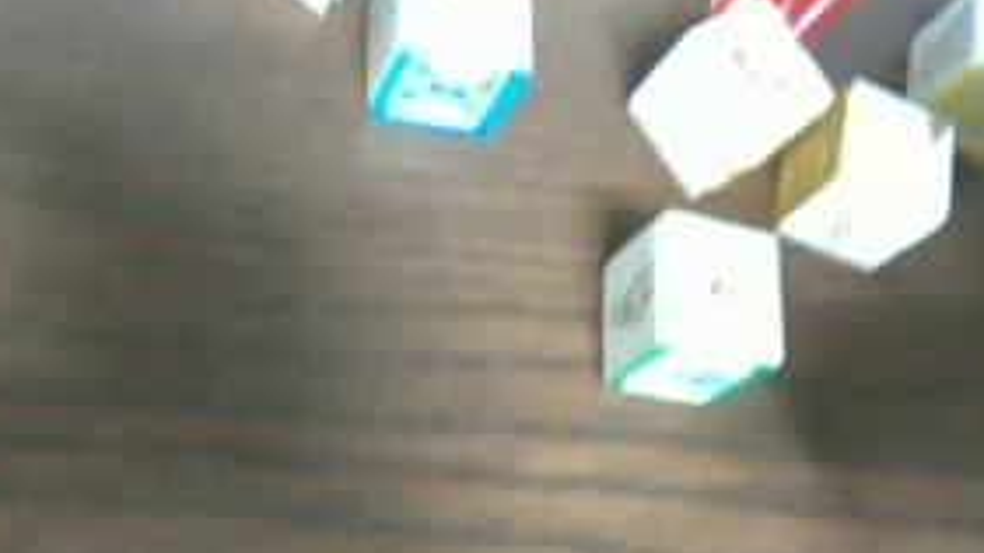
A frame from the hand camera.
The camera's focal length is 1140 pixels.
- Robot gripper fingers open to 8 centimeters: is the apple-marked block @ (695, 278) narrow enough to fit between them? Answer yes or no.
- Yes.
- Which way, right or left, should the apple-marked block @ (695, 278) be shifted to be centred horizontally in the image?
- Left.
